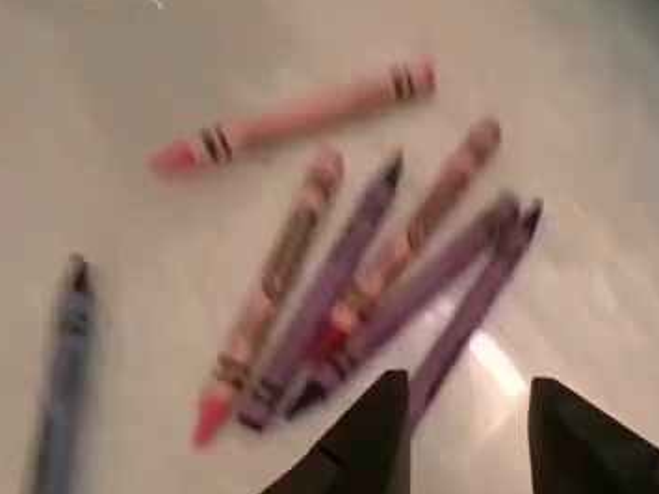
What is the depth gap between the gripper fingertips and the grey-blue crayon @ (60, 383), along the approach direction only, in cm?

6.0cm

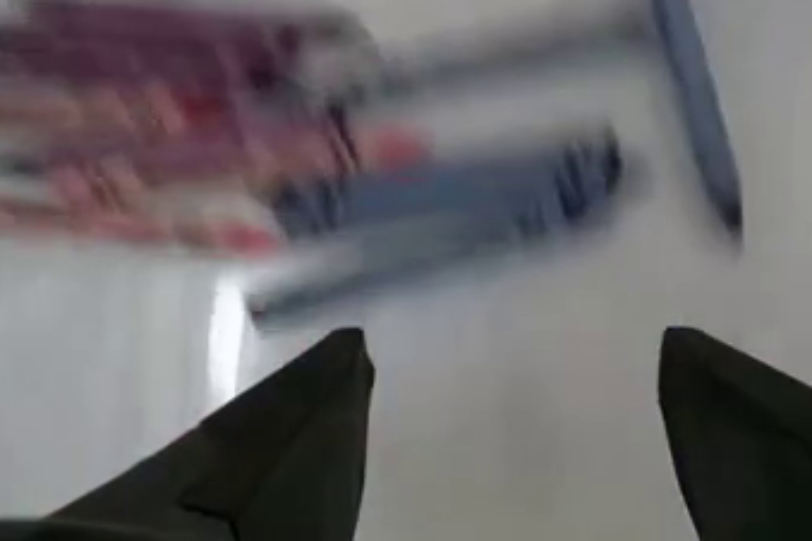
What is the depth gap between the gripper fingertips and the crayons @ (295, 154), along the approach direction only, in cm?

9.0cm

